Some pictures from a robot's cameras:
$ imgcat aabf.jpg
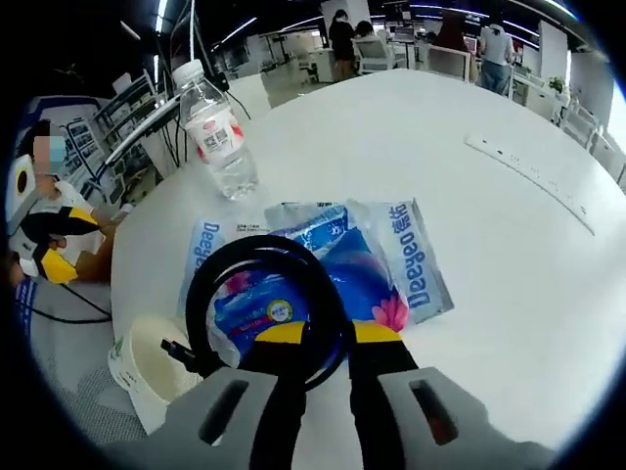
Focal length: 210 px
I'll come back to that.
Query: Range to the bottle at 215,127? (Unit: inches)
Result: Roughly 6.6 in.
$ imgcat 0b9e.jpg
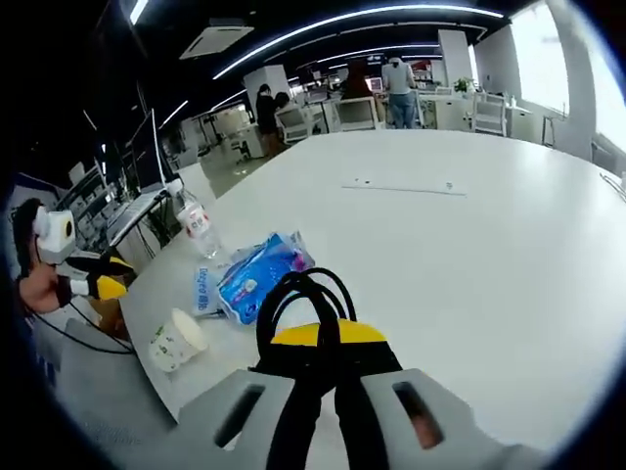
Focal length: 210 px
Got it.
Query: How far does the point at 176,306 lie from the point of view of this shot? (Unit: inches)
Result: Its depth is about 11.7 in.
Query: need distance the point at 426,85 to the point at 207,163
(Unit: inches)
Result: Looks like 210.4 in.
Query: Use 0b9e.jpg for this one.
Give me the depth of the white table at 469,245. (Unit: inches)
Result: Looks like 10.1 in.
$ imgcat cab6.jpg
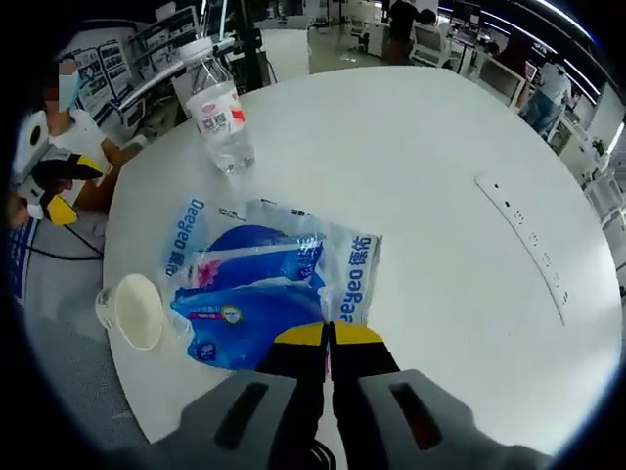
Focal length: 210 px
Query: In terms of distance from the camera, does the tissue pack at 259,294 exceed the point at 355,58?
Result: no
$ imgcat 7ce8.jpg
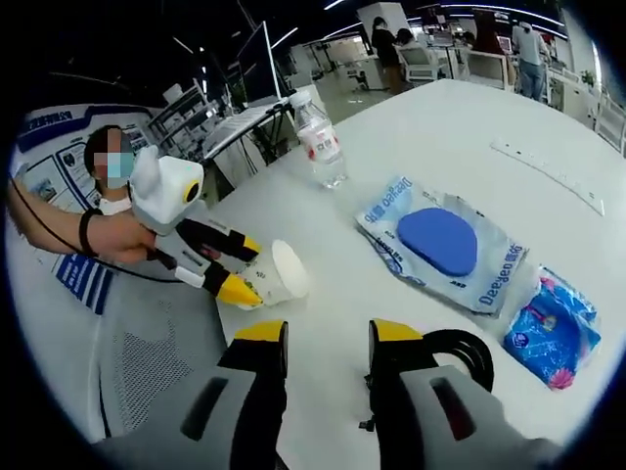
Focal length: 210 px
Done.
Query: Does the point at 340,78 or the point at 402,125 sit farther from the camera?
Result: the point at 340,78
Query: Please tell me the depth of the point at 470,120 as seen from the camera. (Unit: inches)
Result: It's roughly 14.4 in from the lens.
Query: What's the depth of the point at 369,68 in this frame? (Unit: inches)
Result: About 120.9 in.
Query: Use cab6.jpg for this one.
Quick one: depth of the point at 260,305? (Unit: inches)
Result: I'd say 5.2 in.
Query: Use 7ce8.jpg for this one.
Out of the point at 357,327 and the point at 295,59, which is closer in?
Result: That would be the point at 357,327.
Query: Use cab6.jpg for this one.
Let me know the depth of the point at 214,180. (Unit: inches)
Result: About 9.5 in from the camera.
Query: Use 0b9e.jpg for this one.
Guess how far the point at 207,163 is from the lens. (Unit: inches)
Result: About 164.9 in from the camera.
